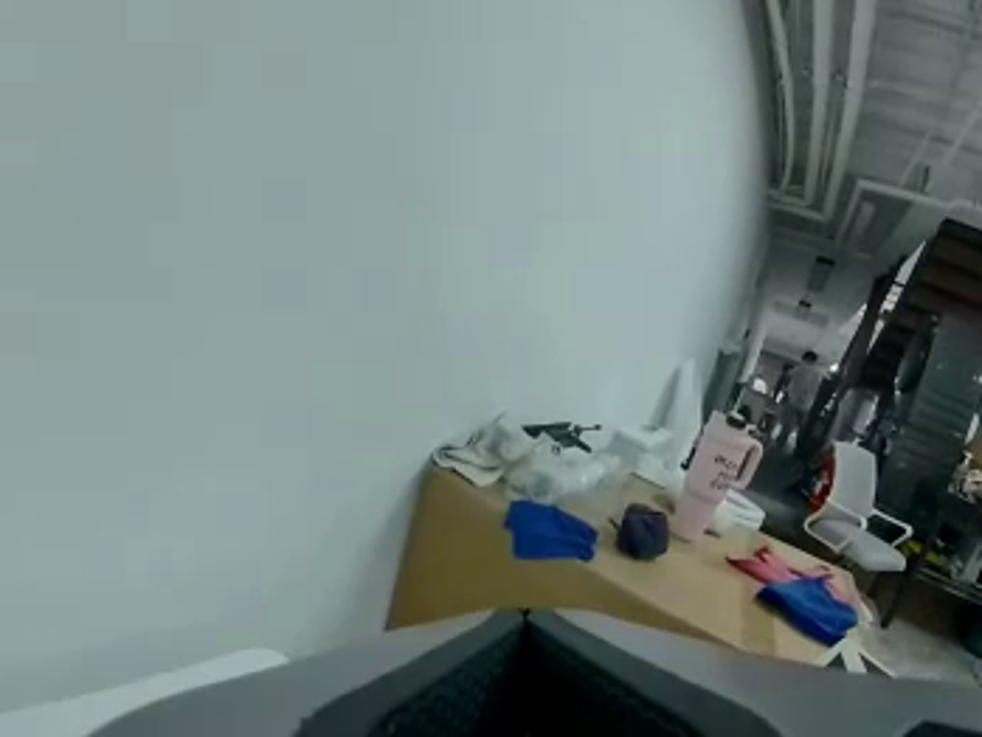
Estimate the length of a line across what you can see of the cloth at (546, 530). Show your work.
Physical span ≈ 13.2 cm
Edge pixels: (510, 530), (595, 530)
Span in the image = 595 − 510 = 85 px
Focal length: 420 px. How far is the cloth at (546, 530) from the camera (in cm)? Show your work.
Depth = focal length × physical span / span in the image = 420 × 13.2 / 85 = 65.2 cm
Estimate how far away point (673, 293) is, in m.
1.574
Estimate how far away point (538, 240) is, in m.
0.761
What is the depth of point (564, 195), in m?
0.769
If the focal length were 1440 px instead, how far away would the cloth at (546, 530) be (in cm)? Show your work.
Depth = focal length × physical span / span in the image = 1440 × 13.2 / 85 = 223.6 cm
